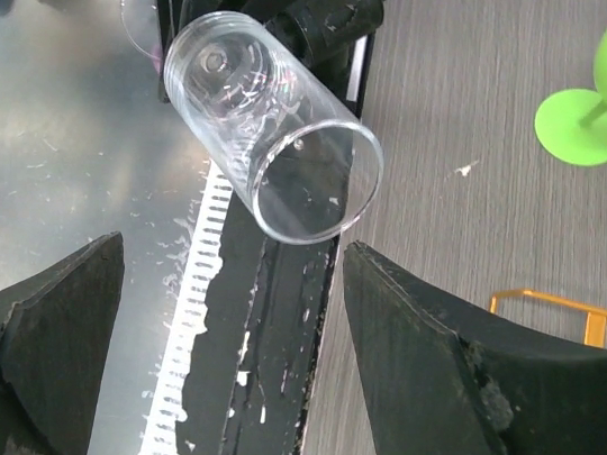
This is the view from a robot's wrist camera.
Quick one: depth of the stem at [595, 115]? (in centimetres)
40.8cm
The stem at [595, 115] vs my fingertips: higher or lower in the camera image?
higher
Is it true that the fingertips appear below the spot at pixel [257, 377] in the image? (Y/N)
N
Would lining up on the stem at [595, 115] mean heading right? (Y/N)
Y
